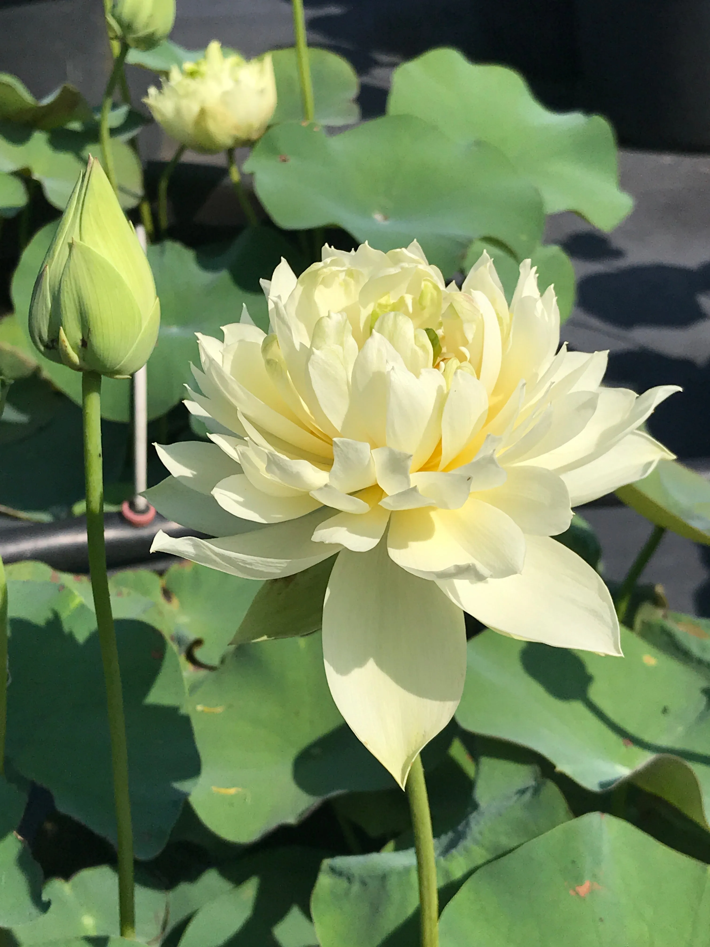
Relative to the camera, the white lotus bloom located at (407, 474) sits at a depth of 31.5 cm.
Of the spot at pixel (62, 642) and the outer white petal located at (391, 656), the one in front from the camera's view is the outer white petal located at (391, 656).
In the depth comparison of the green flower stem located at (105, 636) and the spot at pixel (530, 812), the closer one is the green flower stem located at (105, 636).
Looking through the camera, the spot at pixel (67, 296) is about 31.8 cm away.
Measured from the camera, the spot at pixel (394, 730) is 32.6 cm away.
